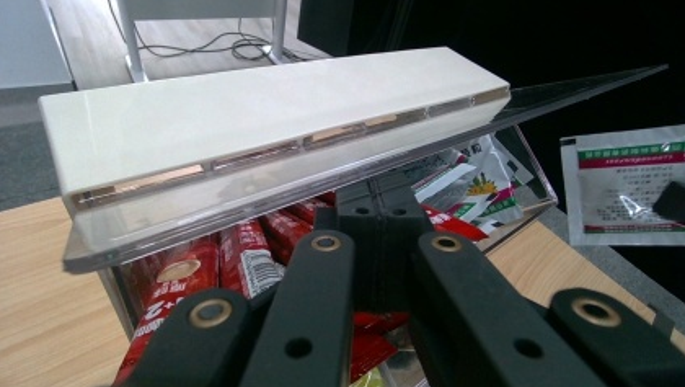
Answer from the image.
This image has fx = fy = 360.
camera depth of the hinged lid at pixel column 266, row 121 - 16.6 centimeters
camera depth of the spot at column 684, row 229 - 23.3 centimeters
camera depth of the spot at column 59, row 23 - 190.6 centimeters
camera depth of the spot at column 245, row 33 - 228.8 centimeters
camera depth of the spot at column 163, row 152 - 13.7 centimeters
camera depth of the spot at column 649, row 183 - 23.6 centimeters
